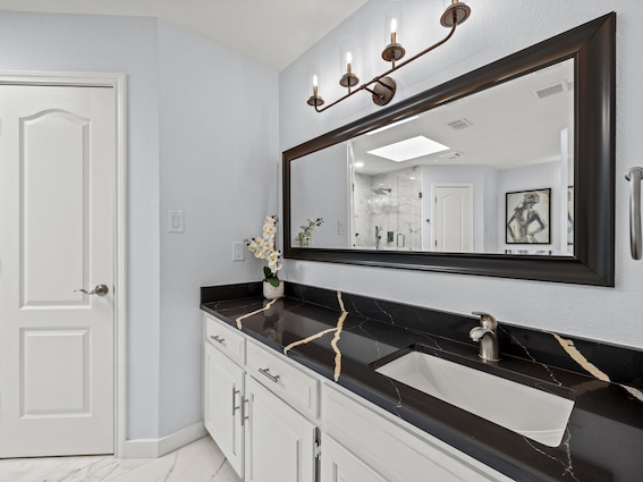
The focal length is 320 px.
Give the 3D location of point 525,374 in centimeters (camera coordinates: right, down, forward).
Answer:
(59, 39, 93)

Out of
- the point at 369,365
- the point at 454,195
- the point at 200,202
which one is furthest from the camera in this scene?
the point at 200,202

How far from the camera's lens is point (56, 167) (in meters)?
1.80

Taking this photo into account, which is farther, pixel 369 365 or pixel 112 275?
pixel 112 275

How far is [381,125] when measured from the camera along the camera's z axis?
5.04 ft

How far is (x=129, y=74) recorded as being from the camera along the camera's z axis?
1.83 m

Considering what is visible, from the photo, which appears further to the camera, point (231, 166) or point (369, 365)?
point (231, 166)

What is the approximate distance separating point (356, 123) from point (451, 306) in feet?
3.32

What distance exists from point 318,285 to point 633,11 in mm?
1640

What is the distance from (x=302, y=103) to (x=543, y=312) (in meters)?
1.75

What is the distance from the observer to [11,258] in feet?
5.78

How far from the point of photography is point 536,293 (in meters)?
1.06

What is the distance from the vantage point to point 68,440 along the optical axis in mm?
1819

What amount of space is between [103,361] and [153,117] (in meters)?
1.42

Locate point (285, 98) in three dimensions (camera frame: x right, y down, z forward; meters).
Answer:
(-0.25, -1.00, 2.25)

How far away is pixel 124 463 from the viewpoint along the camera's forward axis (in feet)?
5.85

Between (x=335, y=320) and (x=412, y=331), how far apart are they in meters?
0.37

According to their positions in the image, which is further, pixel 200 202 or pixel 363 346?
pixel 200 202

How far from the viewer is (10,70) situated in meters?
1.75

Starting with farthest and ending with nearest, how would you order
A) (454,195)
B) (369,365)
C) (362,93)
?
(362,93) → (454,195) → (369,365)

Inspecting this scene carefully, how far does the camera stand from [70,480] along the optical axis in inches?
65.3

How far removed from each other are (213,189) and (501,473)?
1907mm

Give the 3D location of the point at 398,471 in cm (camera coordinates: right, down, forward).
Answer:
(19, 57, 80)
